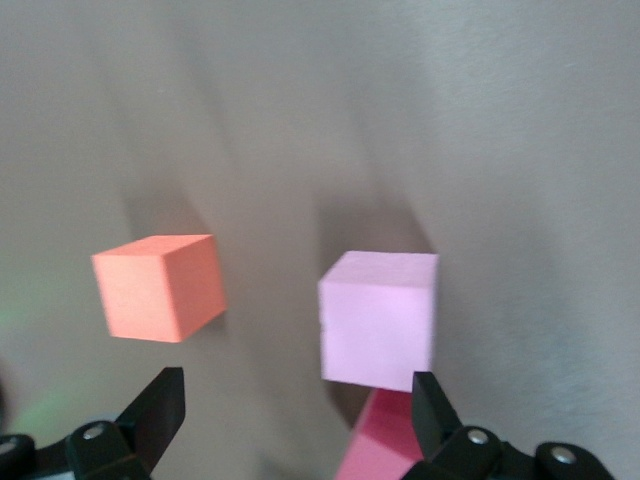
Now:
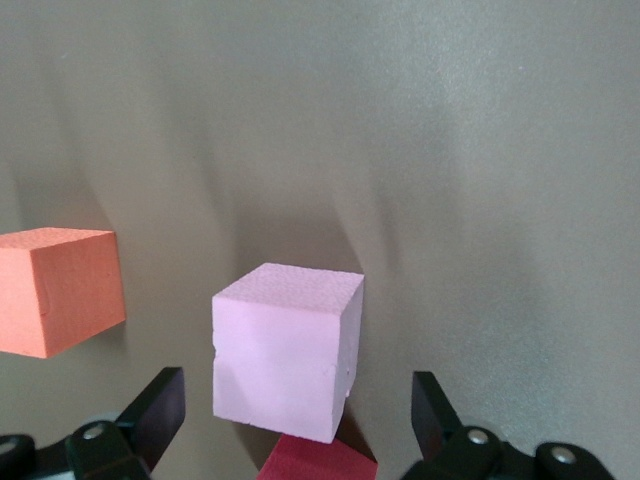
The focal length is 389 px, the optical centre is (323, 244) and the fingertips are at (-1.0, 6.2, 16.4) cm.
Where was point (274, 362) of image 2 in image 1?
[375, 331]
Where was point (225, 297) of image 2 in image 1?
[329, 281]
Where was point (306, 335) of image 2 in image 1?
[401, 307]
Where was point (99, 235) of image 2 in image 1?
[203, 238]
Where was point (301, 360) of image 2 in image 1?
[398, 327]
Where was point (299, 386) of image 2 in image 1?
[398, 348]
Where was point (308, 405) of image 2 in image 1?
[406, 364]
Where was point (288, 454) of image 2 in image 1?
[383, 409]
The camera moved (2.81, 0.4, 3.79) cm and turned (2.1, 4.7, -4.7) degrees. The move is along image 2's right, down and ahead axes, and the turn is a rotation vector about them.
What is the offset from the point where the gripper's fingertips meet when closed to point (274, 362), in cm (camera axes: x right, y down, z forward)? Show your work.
In image 1: (375, 331)
Lens distortion: small
Corrected for the turn = (375, 331) rotated by (-2.1, -4.7, 4.7) degrees = (335, 348)
Parallax in x = 335 - 274 = 61 px
Pixels from centre = 335 - 323 = 12 px
Depth = (focal length · move right - pixels from centre · move ahead) / parallax = (389 · 2.81 - 12 · 3.79) / 61 = (1093.09 - 45.48) / 61 = 1047.61 / 61 = 17.2 cm
Right of the camera = (x - centre x) · depth / focal length = (274 - 323) · 17.2 / 389 = -2.2 cm
Down from the camera = (y - centre y) · depth / focal length = (362 - 244) · 17.2 / 389 = 5.2 cm
Offset = (right, down, depth) - fingertips = (-2.2, 5.2, 17.2) - (-1.0, 6.2, 16.4) = (-1.2, -1.0, 0.8) cm
Would the fingertips close on that exact spot? maybe
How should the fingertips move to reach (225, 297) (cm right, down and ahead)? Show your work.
In image 1: (329, 281)
Lens distortion: small
Corrected for the turn = (329, 281) rotated by (-2.1, -4.7, 4.7) degrees = (293, 295)
Parallax in x = 293 - 225 = 68 px
Pixels from centre = 293 - 323 = -30 px
Depth = (focal length · move right - pixels from centre · move ahead) / parallax = (389 · 2.81 - (-30) · 3.79) / 68 = (1093.09 - (-113.7)) / 68 = 1206.79 / 68 = 17.7 cm
Right of the camera = (x - centre x) · depth / focal length = (225 - 323) · 17.7 / 389 = -4.5 cm
Down from the camera = (y - centre y) · depth / focal length = (297 - 244) · 17.7 / 389 = 2.4 cm
Offset = (right, down, depth) - fingertips = (-4.5, 2.4, 17.7) - (-1.0, 6.2, 16.4) = (-3.5, -3.8, 1.3) cm
Would the fingertips close on that exact spot? no
